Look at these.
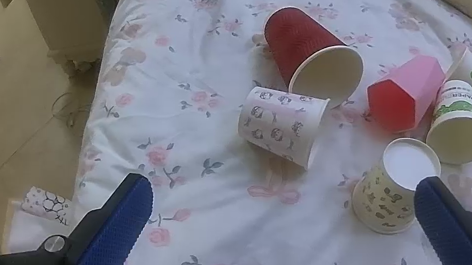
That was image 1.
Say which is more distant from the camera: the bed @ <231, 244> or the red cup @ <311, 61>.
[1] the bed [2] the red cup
[2]
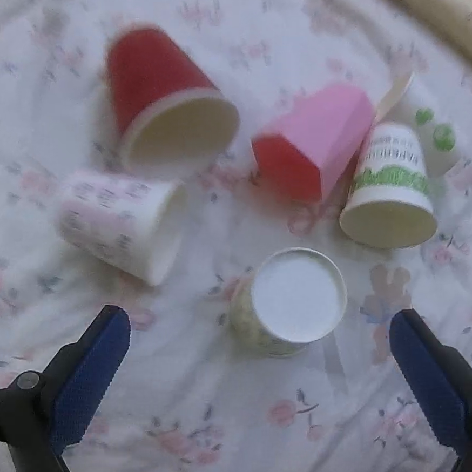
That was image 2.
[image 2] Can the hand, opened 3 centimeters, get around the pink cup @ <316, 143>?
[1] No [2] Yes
[1]
